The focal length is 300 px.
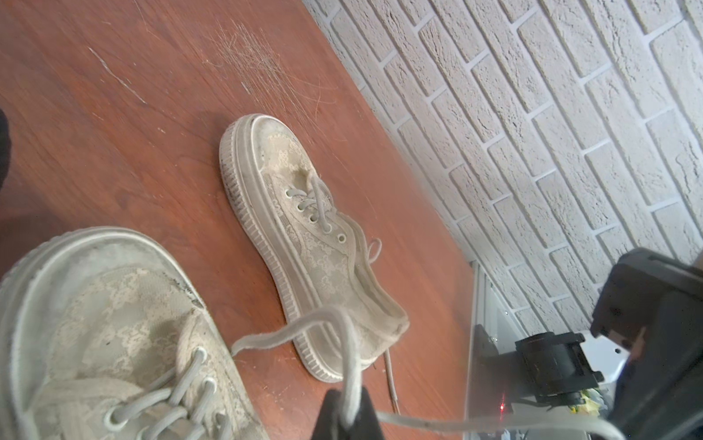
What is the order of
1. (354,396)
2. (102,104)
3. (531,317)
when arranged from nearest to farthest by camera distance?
(354,396) → (102,104) → (531,317)

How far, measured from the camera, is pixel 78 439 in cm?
11.4

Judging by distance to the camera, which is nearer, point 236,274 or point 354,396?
point 354,396

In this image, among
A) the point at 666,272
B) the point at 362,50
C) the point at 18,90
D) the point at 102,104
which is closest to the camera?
the point at 666,272

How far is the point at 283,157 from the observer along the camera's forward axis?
0.932ft

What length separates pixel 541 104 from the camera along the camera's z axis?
578 mm

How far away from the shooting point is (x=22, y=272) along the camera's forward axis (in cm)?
12.7

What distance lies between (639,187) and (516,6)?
1.276 ft

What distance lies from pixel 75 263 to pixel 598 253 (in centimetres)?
82.1

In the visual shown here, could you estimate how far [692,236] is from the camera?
0.56m

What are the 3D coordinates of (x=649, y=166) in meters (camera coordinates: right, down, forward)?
(0.543, -0.090, 0.552)

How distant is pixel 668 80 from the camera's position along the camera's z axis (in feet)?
1.65

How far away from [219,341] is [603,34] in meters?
0.70

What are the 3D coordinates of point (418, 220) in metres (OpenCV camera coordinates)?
(0.129, 0.003, 0.581)

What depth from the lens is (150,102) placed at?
26.0 cm

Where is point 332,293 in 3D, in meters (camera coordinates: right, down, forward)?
(-0.016, 0.057, 0.245)

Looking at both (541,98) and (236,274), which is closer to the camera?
(236,274)

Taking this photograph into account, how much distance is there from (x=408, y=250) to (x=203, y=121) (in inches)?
13.43

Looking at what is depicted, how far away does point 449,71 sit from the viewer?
0.62 meters

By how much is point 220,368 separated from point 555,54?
0.68 m

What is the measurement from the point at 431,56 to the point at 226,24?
403 mm

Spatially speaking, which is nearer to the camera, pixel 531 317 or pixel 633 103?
pixel 633 103

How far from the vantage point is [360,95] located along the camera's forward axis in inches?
25.12
